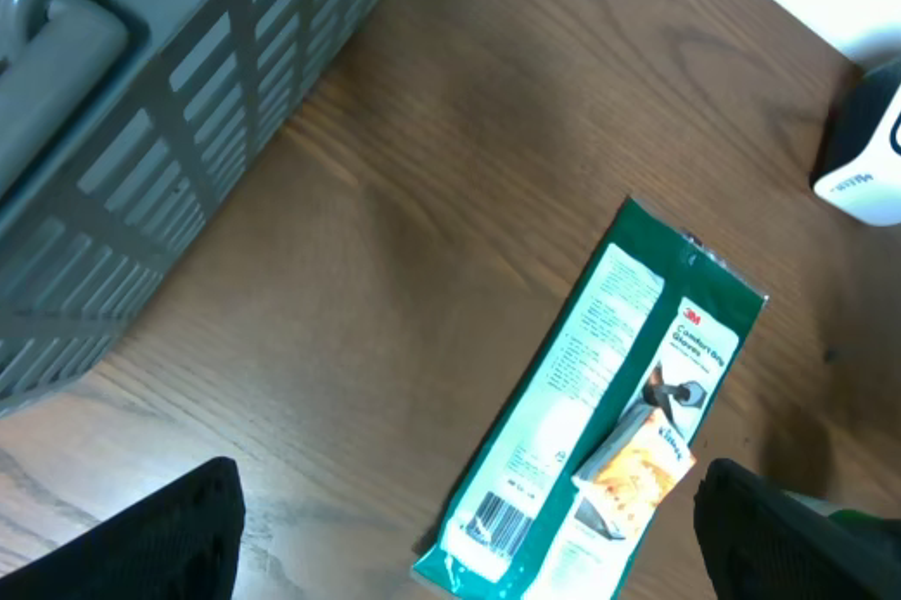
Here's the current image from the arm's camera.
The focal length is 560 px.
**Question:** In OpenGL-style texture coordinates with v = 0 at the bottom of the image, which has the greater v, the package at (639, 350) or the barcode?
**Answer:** the package

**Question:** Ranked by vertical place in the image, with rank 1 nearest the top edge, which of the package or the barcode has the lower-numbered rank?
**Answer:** the package

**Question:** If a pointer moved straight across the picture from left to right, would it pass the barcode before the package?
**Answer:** yes

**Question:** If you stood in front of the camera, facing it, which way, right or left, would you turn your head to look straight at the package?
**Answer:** left

